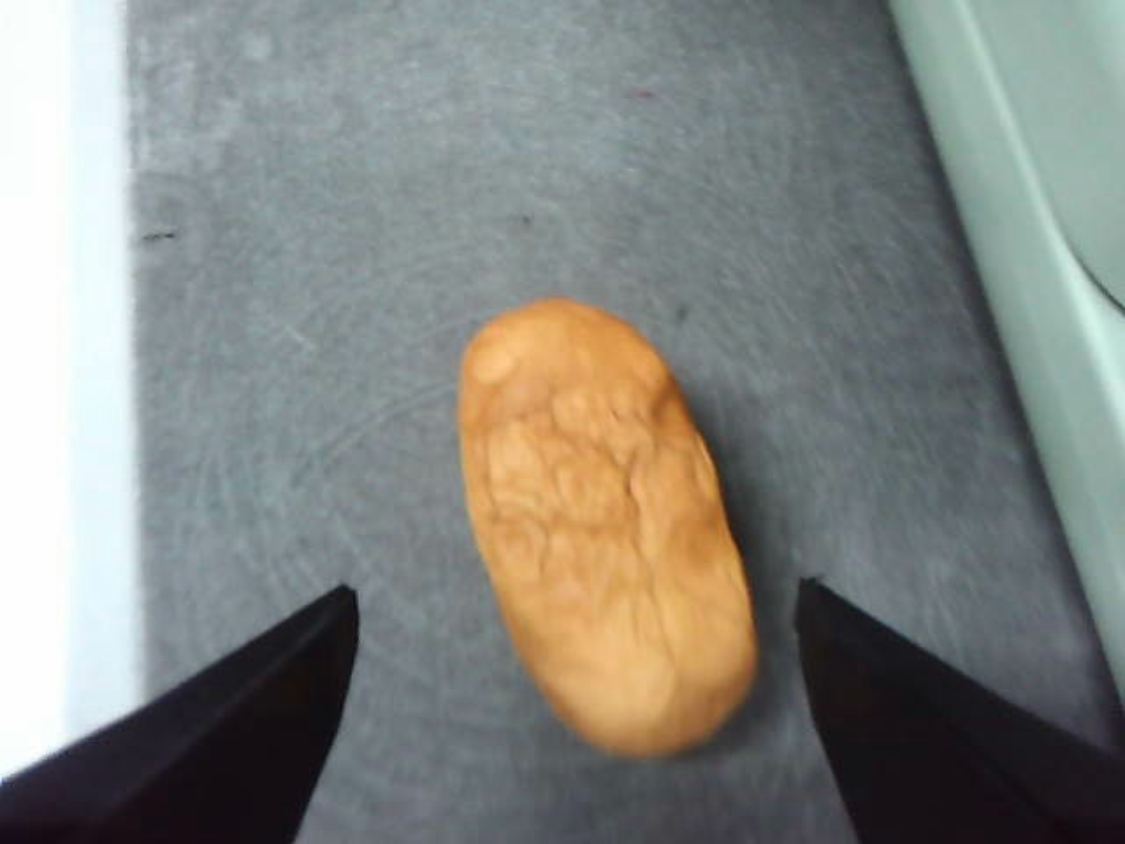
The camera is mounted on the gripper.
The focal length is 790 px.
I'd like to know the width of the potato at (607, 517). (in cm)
Around 5 centimeters, I'd say.

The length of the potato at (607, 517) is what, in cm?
My estimate is 9 centimeters.

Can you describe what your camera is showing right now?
I see a single elongated, rounded orange-brown item, looking like a bread roll or a potato, lying on a grey surface. The dark tips of my gripper are open at the bottom left and bottom right. There is a bright white area along the left edge and a pale green object along the right.

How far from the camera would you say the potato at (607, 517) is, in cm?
About 15 centimeters.

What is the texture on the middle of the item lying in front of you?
Lumpy, with cracks and creases

